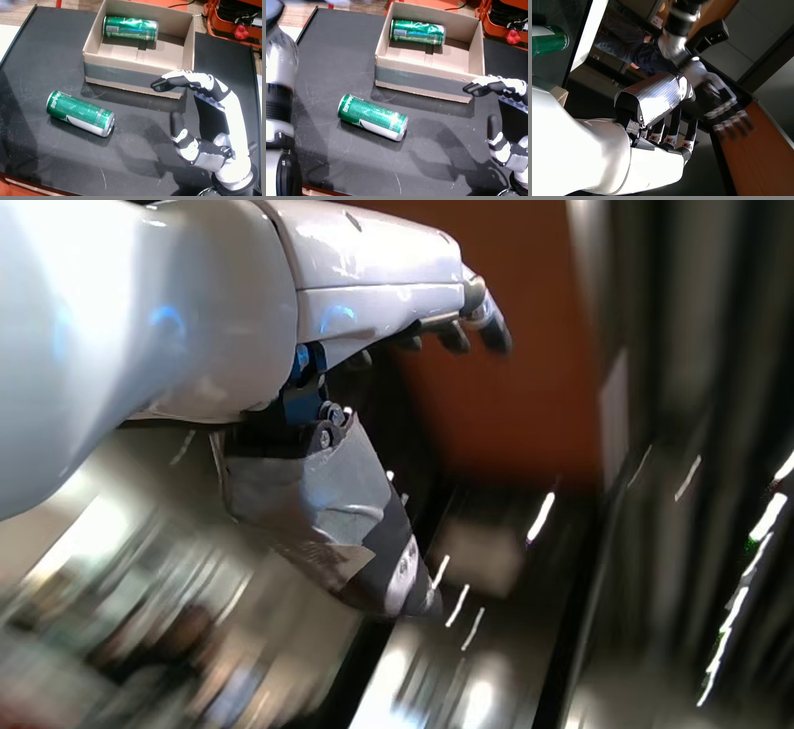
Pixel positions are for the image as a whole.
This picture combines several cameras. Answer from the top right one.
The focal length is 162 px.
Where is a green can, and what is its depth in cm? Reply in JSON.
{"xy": [549, 40], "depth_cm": 28.1}
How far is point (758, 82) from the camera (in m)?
2.098
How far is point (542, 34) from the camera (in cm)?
27.4
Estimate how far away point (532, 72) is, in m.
0.378
